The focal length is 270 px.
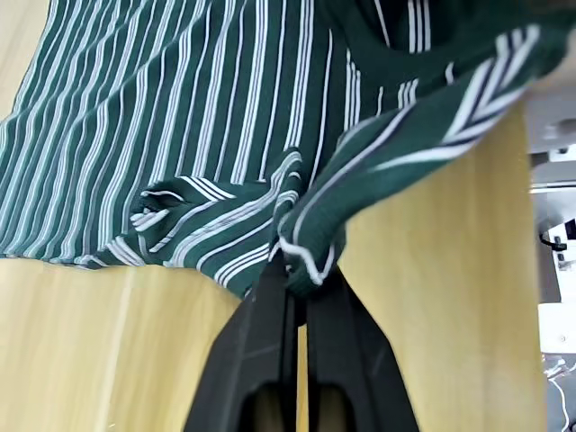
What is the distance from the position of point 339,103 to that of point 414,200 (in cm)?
7.4

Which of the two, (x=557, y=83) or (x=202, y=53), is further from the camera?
(x=202, y=53)

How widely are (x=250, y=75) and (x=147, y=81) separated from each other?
103mm

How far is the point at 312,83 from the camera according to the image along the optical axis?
18.7cm

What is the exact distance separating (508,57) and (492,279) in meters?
0.109

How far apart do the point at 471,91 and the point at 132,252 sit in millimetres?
216

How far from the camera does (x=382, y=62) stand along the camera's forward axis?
0.163m

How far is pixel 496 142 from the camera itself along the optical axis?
15.4 centimetres

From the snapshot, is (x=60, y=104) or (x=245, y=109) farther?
(x=60, y=104)

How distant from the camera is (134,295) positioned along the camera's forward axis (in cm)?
20.0

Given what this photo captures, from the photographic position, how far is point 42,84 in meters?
0.307

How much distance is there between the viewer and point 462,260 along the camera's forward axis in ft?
0.474

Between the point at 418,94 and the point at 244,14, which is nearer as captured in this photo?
the point at 418,94

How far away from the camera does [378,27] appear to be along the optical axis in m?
0.168

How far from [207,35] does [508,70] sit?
24.9 cm

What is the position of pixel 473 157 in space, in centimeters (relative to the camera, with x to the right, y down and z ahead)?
(10.3, -4.4, 15.6)

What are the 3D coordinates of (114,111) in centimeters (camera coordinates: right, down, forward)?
(-16.3, -11.2, 25.0)

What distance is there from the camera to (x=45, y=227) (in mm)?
247

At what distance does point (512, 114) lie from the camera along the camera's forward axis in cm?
15.5

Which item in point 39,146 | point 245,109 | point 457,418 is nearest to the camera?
point 457,418

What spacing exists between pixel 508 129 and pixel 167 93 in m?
0.252

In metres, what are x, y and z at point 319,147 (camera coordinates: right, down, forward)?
(0.016, -0.052, 0.163)

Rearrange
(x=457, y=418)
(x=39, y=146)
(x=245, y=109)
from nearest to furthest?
(x=457, y=418)
(x=245, y=109)
(x=39, y=146)
